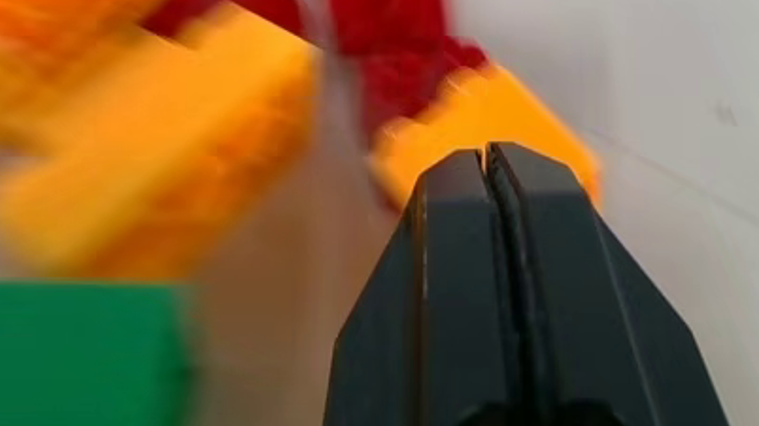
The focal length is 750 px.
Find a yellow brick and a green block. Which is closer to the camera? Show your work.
Yellow brick: at (482, 123), depth ~ 12.9 cm
Green block: at (25, 398), depth ~ 9.1 cm
Compare the depths: 9.1 < 12.9
Answer: green block
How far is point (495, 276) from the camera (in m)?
0.066
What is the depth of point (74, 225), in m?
0.111
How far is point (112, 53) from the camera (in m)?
0.130
